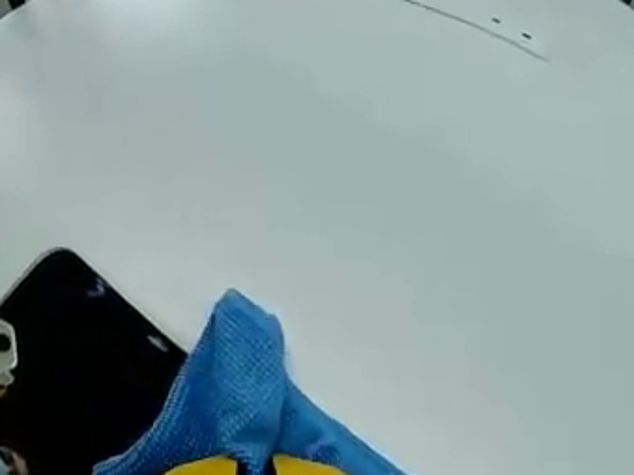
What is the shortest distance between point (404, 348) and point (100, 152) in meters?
0.201

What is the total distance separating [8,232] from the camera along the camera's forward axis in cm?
17.6

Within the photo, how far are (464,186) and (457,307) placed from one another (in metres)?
0.070

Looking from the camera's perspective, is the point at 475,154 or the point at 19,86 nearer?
the point at 475,154

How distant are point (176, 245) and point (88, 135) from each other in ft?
0.394

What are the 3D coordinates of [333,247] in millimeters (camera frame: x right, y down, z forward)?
(7, 4, 173)

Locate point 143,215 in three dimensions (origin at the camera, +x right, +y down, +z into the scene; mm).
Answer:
(-85, -12, 181)

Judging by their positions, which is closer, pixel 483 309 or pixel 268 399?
pixel 268 399

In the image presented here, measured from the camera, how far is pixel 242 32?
11.48 inches

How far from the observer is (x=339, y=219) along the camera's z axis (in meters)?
0.182

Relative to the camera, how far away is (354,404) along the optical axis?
13.5cm

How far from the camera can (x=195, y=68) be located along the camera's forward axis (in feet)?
0.854

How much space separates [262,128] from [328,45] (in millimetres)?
110

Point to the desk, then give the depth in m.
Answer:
[401, 165], 0.204 m

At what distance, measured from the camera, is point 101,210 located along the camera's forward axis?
18.4 centimetres

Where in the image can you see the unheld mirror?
(73,367)

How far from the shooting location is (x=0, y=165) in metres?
0.210

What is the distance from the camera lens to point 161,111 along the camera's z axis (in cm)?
23.0

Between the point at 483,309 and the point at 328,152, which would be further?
the point at 328,152
